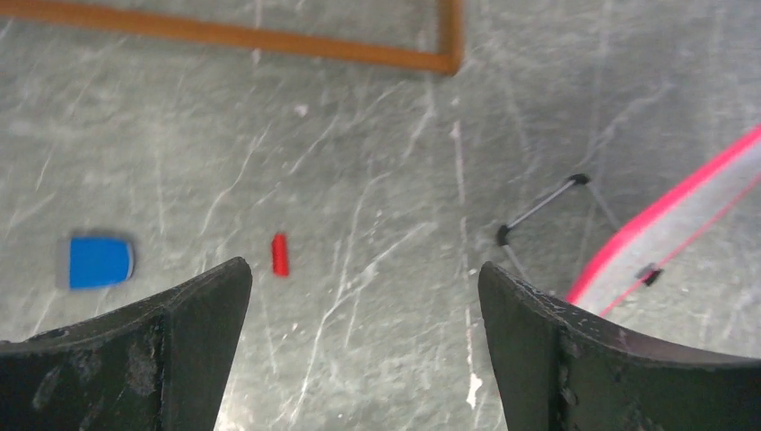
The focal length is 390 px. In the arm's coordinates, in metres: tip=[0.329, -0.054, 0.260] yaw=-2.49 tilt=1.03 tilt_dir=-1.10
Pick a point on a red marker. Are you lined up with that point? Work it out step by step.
Red marker: pixel (281, 271)
Where the gripper would land if it went straight down: (300, 263)
Offset right in the picture ≈ -0.017 m
Offset up in the picture ≈ -0.008 m
Picture right, in the arm's axes = (cos(yaw), sin(yaw)) = (cos(-2.49), sin(-2.49)) = (-0.795, -0.606)
Picture up, in the arm's axes = (-sin(yaw), cos(yaw)) = (0.606, -0.795)
Move = offset right × picture right + offset up × picture up = -0.017 × (-0.795, -0.606) + (-0.008) × (0.606, -0.795) = (0.009, 0.017) m
New position = tip + move = (0.329, -0.054) + (0.009, 0.017) = (0.338, -0.037) m
Length of the move = √(0.009² + 0.017²) = 0.019 m
Lined up (within 0.02 m)? 0.019 < 0.02, so yes
